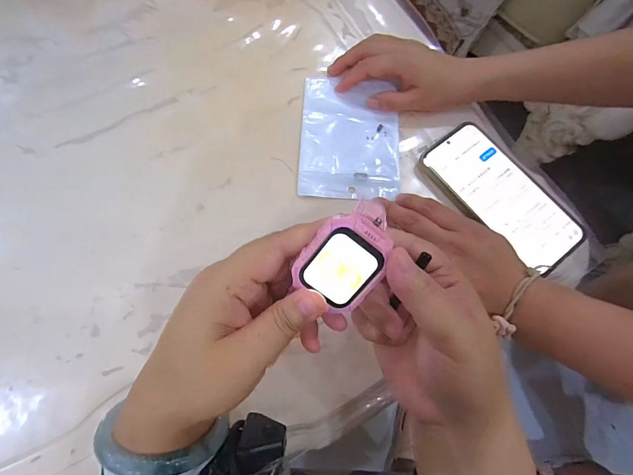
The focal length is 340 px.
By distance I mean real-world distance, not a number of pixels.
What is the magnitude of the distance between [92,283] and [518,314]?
37.3 centimetres

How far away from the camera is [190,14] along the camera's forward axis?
427mm

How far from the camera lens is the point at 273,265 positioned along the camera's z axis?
18.8 cm

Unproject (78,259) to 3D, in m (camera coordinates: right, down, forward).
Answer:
(-0.225, 0.021, 0.321)

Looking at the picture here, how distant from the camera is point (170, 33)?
1.374ft

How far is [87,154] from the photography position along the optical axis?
35.8 centimetres

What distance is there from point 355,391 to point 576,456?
74.7cm

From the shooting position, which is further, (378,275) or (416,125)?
(416,125)

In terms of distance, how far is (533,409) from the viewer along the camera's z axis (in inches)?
29.13

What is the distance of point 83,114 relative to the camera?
37.5cm

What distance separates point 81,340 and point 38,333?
40mm

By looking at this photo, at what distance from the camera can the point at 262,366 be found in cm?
17.7

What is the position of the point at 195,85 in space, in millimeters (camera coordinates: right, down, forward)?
(-139, -175, 392)

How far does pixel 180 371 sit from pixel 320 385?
150 mm

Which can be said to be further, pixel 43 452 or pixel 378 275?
pixel 43 452

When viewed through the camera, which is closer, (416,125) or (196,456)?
(196,456)

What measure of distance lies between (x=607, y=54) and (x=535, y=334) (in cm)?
26.6

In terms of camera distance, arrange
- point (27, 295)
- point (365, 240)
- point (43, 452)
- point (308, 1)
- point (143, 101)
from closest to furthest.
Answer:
point (365, 240)
point (43, 452)
point (27, 295)
point (143, 101)
point (308, 1)

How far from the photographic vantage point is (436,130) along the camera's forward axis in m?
0.370

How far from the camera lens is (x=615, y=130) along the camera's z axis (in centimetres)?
57.6

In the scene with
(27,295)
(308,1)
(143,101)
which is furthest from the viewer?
(308,1)

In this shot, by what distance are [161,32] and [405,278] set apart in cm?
43.9

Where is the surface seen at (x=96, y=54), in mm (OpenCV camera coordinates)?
(-265, -221, 410)
